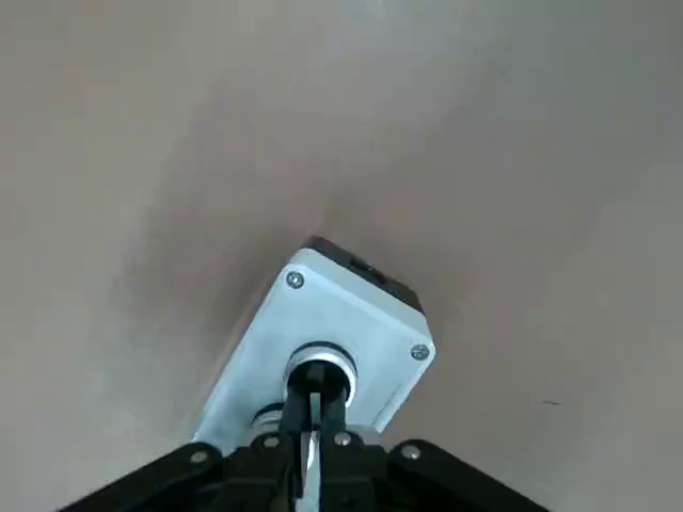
> What's the distance to the spot at pixel column 551, row 101 from the camera position? Give it in centimeters. Leave out the unit.
20.3
> Between the spot at pixel column 206, row 495 and the spot at pixel column 144, row 339, which is further from where the shot was taken?
spot at pixel column 144, row 339
> What is the distance between the camera and the point seen at column 320, row 372? Give it in centimeters. Leave out the unit.
15.5
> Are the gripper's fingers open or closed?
The fingers are nearly closed, with a narrow gap between them.
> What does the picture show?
It shows a black gripper over a light grey box with round fittings, on a plain pale surface.
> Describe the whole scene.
A black two-fingered gripper reaches in from the bottom edge over a pale, plain surface. Just beyond its fingers is a light grey box with a dark base, visible corner screws and a round metal-ringed fitting on its face. The fingers cover part of that fitting, and the rest of the surface is almost bare apart from soft shadows and a tiny dark mark on the right.
